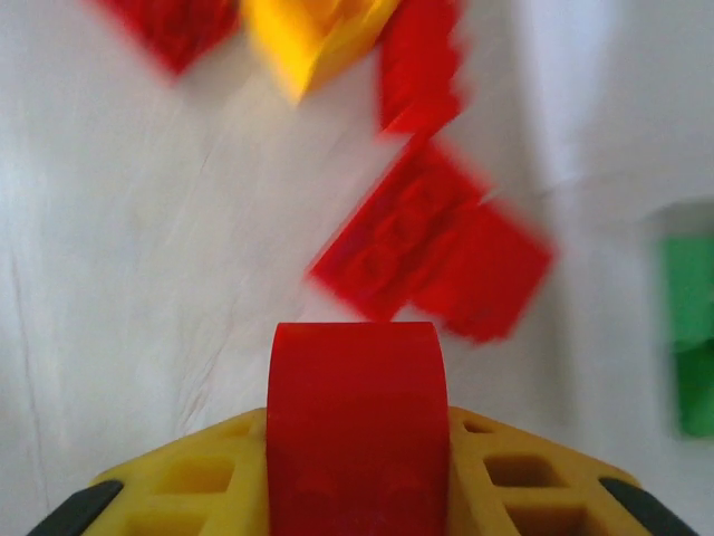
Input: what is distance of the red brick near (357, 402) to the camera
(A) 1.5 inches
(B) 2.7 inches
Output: (B)
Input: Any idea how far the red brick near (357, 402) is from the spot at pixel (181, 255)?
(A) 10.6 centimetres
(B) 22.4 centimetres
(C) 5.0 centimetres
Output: (A)
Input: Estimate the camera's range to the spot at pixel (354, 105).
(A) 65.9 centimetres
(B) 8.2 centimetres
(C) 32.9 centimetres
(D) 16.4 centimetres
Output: (D)
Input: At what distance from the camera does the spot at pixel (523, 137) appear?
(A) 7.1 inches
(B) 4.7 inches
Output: (A)
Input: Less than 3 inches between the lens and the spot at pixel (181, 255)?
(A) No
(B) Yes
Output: (A)
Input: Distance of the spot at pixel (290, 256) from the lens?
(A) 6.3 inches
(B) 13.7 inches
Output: (A)
